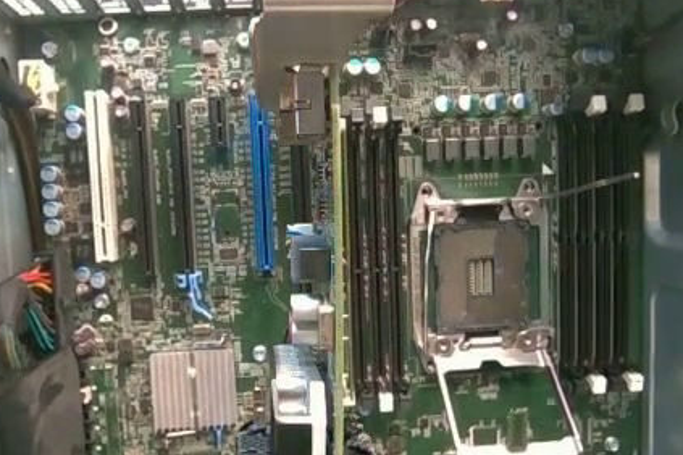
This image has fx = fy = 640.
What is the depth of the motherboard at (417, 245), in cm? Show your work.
Real size ≈ 30.5 cm
Edges: (72, 253), (639, 241)
Apparent size = √((639 - 72)² + (253 - 241)²) = 567 px
Distance = focal length · real size / apparent size = 640 · 30.5 / 567 = 34.4 cm
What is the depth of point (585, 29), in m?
0.336
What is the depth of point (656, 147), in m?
0.335
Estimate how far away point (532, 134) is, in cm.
33.8
